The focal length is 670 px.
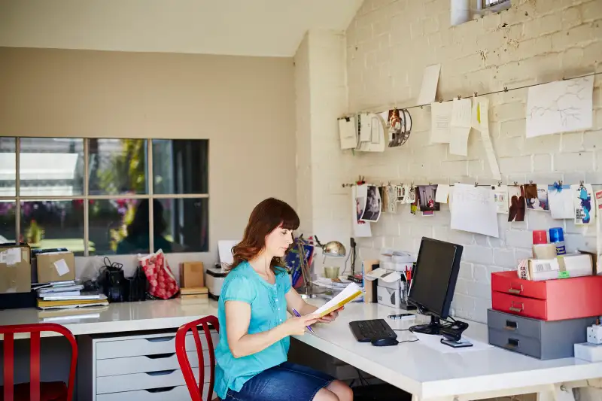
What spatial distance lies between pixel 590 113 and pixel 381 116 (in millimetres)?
1504

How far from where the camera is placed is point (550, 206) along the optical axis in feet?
8.92

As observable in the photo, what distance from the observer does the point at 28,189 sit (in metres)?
4.04

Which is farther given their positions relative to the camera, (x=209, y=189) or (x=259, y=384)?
(x=209, y=189)

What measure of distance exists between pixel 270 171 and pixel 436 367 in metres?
2.38

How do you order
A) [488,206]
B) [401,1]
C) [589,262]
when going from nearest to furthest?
[589,262], [488,206], [401,1]

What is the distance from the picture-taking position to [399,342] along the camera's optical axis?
2.70m

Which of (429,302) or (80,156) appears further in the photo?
(80,156)

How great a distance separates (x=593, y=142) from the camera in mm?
2568

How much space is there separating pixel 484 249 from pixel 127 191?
7.37ft

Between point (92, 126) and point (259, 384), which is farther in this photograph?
point (92, 126)

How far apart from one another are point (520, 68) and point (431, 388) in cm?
151

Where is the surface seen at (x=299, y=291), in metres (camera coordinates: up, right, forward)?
(-0.52, -0.01, 3.84)

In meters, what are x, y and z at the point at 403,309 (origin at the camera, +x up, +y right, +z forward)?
(-0.56, 0.52, 3.42)

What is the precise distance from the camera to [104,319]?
3.39m

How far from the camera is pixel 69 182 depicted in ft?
13.5

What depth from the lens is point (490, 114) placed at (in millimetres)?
3092

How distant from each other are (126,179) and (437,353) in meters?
2.45

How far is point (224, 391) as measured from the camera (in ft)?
8.84

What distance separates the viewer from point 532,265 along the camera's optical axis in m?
2.48

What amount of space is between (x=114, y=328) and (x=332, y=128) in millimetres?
1865

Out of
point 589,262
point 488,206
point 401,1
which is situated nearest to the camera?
point 589,262

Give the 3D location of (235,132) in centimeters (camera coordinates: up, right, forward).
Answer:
(45, -43, 440)
